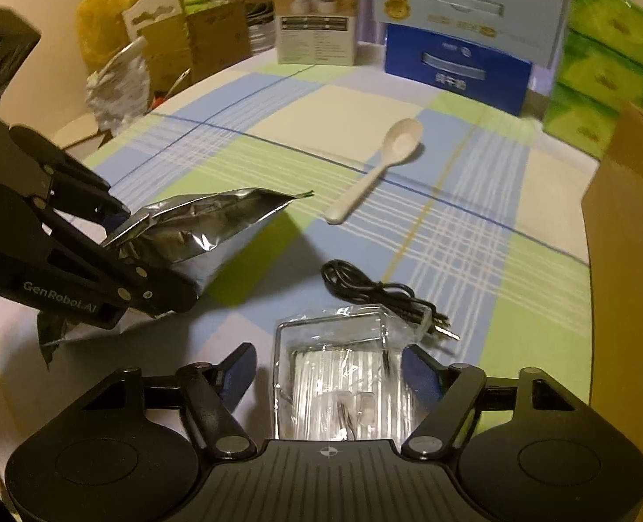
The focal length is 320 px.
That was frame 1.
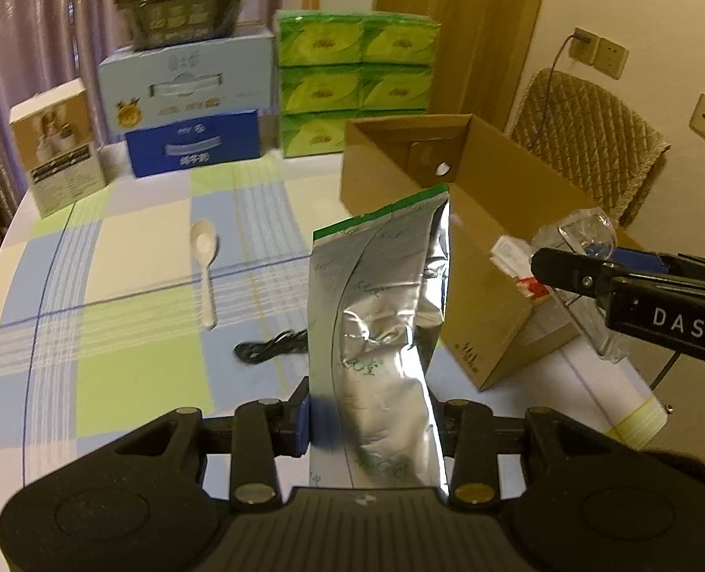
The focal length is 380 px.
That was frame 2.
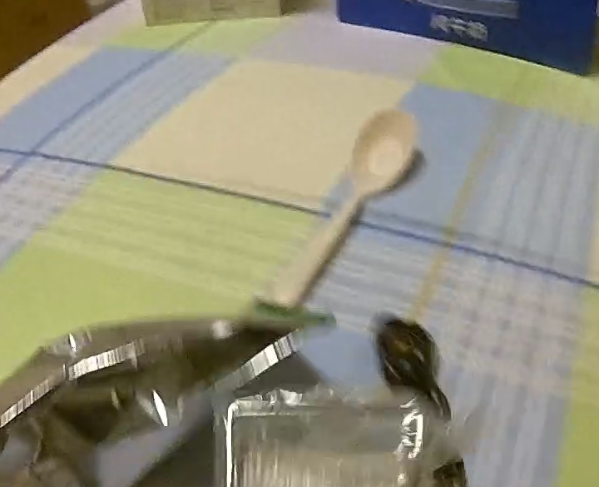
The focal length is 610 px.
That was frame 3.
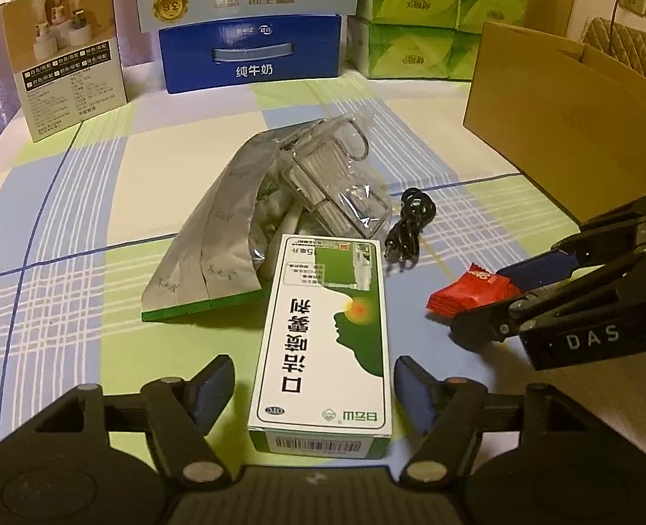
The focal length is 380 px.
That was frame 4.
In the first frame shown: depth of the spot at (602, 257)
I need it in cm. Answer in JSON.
{"answer_cm": 19.0}
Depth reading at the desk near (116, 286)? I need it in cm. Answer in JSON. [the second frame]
{"answer_cm": 39.5}
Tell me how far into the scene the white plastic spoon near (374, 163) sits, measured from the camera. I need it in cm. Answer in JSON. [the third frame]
{"answer_cm": 35.7}
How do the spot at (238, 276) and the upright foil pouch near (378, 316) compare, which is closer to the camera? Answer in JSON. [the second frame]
{"answer": "upright foil pouch near (378, 316)"}
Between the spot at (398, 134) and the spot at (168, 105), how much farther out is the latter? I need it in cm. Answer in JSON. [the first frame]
{"answer_cm": 10.9}
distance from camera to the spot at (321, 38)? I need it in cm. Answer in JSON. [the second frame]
{"answer_cm": 48.1}
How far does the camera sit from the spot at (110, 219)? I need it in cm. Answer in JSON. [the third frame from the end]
{"answer_cm": 47.4}
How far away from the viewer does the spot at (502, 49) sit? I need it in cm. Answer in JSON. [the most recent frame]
{"answer_cm": 30.0}
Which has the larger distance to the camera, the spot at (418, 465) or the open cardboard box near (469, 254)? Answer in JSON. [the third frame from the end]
{"answer": "open cardboard box near (469, 254)"}
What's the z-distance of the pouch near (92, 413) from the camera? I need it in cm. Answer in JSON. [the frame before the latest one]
{"answer_cm": 16.9}
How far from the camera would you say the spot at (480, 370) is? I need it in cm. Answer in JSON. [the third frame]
{"answer_cm": 25.0}
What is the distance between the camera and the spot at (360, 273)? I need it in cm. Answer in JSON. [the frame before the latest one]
{"answer_cm": 29.8}
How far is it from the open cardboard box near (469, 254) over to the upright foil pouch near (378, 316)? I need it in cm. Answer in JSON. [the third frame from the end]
{"answer_cm": 21.1}
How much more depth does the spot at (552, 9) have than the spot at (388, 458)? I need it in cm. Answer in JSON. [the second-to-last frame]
{"answer_cm": 31.8}
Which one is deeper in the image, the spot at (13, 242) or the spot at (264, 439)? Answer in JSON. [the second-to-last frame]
{"answer": "spot at (13, 242)"}
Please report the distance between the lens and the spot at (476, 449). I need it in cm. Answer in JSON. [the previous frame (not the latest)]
{"answer_cm": 21.9}
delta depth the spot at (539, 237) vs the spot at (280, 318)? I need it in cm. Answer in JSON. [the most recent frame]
{"answer_cm": 10.1}
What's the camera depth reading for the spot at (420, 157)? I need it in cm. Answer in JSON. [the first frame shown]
{"answer_cm": 30.5}
